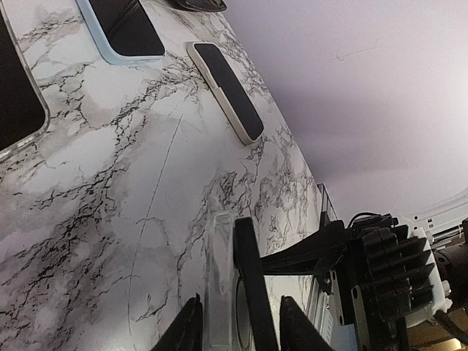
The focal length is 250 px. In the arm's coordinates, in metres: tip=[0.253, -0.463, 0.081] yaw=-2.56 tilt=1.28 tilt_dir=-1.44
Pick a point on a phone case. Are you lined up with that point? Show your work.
Phone case: pixel (218, 93)
Spot straight below the gripper: (144, 310)
Gap right in the picture ≈ 0.041 m
Gap up in the picture ≈ 0.239 m
Picture right, in the arm's axes = (cos(yaw), sin(yaw)) = (cos(-2.56), sin(-2.56)) = (-0.836, -0.549)
Picture up, in the arm's axes = (-sin(yaw), cos(yaw)) = (0.549, -0.836)
Move = gap right * picture right + gap up * picture up = 0.041 * (-0.836, -0.549) + 0.239 * (0.549, -0.836) = (0.097, -0.222) m
Goal = tip + move = (0.253, -0.463) + (0.097, -0.222) = (0.350, -0.685) m
Length of the move = sqrt(0.097^2 + (-0.222)^2) = 0.242 m
Lined up (within 0.02 m)? 0.242 >= 0.02, so no
